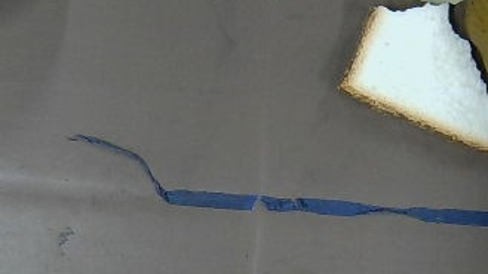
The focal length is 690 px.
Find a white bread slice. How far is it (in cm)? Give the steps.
Pixel: (414, 70)
Opposite edges: (418, 121), (453, 32)
Size in pixels = √((453 − 418)² + (121 − 32)²) = 96 px
Actual size ≈ 6.0 cm
Distance from the camera = focal length × actual size / size in pixels = 690 × 6.0 / 96 = 43.1 cm
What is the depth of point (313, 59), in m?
0.442
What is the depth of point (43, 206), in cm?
44.0
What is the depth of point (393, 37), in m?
0.428
